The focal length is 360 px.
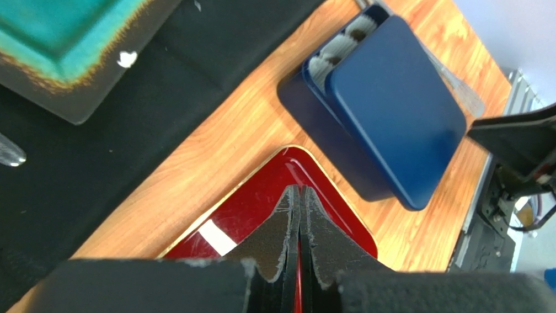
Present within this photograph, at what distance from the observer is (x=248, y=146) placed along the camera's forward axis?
36.4cm

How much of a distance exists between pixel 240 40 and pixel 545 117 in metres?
0.357

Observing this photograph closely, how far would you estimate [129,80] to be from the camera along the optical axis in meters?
0.311

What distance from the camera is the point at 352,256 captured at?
0.078 meters

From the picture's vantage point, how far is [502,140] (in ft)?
1.250

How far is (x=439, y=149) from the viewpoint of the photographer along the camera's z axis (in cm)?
41.4

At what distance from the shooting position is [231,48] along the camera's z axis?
0.371 meters

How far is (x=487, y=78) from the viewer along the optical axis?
25.97 inches

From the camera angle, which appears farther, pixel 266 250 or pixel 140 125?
pixel 140 125

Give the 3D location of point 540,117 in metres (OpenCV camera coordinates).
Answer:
(0.306, -0.046, 0.394)

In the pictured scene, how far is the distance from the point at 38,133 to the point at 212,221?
0.484 feet

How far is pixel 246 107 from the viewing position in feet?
1.229

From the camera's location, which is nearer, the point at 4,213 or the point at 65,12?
the point at 4,213

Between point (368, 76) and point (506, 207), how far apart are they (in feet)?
1.228

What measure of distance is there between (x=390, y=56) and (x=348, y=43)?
2.00 inches

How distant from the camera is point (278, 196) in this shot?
360 mm

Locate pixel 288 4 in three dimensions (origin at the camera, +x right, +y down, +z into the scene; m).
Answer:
(0.013, -0.181, 0.425)

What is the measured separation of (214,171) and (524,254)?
1.759 ft

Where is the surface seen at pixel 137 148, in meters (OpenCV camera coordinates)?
(-0.113, -0.006, 0.298)

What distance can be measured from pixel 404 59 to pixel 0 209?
0.404 meters

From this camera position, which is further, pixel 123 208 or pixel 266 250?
pixel 123 208

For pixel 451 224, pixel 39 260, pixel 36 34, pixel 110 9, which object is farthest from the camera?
pixel 451 224

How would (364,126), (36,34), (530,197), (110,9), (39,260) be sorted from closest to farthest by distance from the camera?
(39,260) < (36,34) < (110,9) < (364,126) < (530,197)
